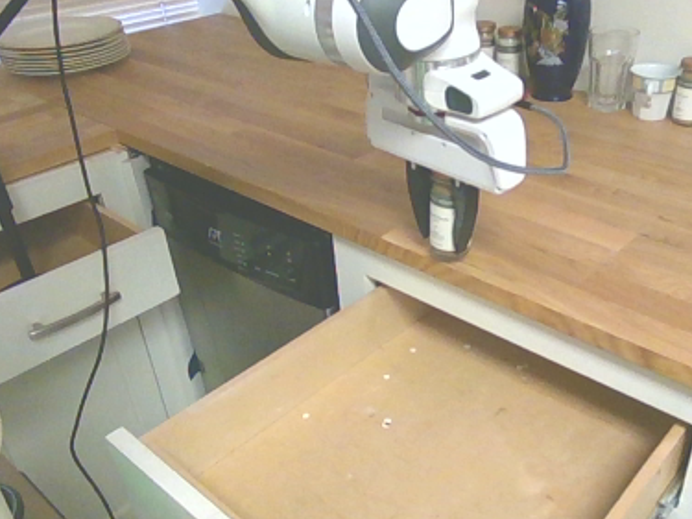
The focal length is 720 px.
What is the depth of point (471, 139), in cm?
68.8
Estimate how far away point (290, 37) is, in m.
0.612
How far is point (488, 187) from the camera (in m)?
0.697
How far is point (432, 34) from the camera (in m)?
0.597
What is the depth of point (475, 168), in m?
0.698
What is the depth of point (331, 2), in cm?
56.7
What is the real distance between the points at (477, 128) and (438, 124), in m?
0.064
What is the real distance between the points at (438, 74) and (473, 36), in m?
0.051
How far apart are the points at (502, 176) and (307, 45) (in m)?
0.211
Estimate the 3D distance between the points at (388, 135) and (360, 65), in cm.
18.7
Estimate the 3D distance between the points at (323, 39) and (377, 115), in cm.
18.9
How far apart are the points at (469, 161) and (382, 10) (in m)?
0.187
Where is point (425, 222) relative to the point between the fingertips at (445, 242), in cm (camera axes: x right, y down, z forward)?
-2.3, -2.3, -0.6
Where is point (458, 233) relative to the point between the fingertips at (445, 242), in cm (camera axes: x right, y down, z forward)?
1.3, -0.8, -4.2
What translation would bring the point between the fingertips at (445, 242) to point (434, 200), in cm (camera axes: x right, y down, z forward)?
-1.3, -4.7, -0.8
